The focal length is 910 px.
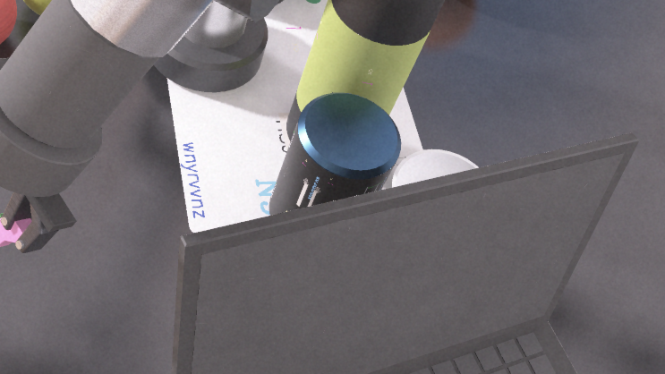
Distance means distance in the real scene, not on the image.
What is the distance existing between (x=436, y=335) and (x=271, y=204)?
6.30 inches

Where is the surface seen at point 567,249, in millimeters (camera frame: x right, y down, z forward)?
(164, 43, 633)

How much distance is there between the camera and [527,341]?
0.683m

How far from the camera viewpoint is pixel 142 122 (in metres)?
0.723

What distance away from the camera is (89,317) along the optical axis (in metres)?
0.621

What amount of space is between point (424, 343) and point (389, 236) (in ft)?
0.457

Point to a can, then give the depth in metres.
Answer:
(336,153), 0.612 metres

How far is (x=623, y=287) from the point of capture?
2.464ft

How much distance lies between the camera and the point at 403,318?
597mm

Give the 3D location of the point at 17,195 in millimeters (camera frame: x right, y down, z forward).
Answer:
(-160, 4, 467)

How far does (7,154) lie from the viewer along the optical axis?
43.5cm

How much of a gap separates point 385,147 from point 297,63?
0.667 feet

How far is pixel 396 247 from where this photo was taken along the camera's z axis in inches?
21.04

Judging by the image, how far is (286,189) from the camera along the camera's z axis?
0.655m
